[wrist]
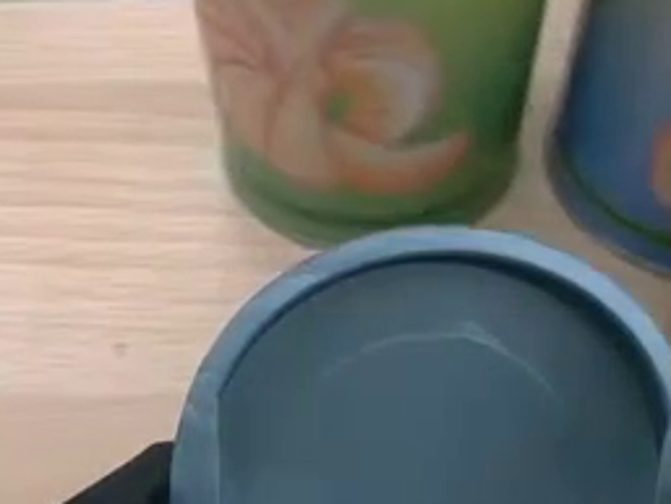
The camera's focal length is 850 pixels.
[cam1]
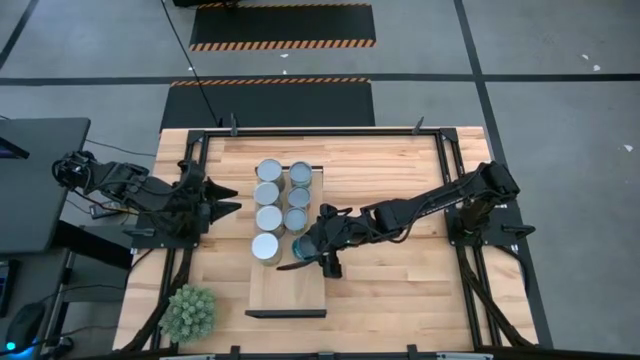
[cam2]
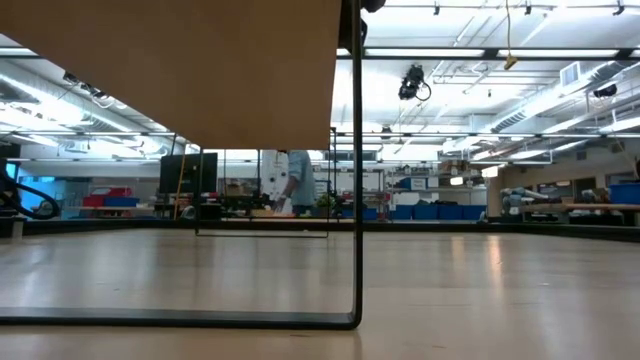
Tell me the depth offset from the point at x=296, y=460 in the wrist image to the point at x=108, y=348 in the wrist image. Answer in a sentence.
The depth offset of the point at x=108, y=348 in the wrist image relative to the point at x=296, y=460 in the wrist image is 74 millimetres.
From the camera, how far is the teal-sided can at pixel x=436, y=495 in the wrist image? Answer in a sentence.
From the lens, the teal-sided can at pixel x=436, y=495 in the wrist image is about 96 millimetres away.
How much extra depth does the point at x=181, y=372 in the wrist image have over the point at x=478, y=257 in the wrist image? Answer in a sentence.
The point at x=181, y=372 in the wrist image is more remote from the camera than the point at x=478, y=257 in the wrist image by 71 millimetres.
